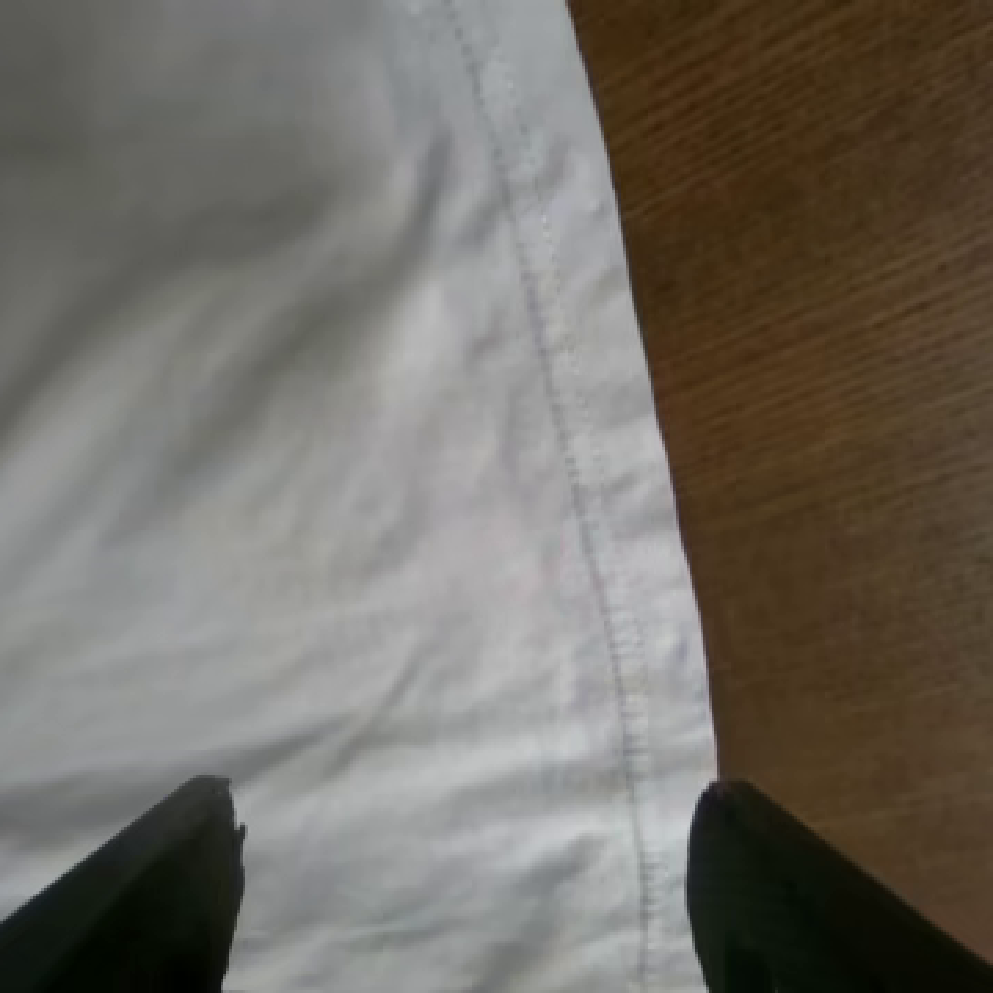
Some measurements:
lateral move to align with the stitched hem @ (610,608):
Right 0.032 metres
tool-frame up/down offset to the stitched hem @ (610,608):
Down 0.034 metres
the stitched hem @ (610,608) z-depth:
0.197 metres
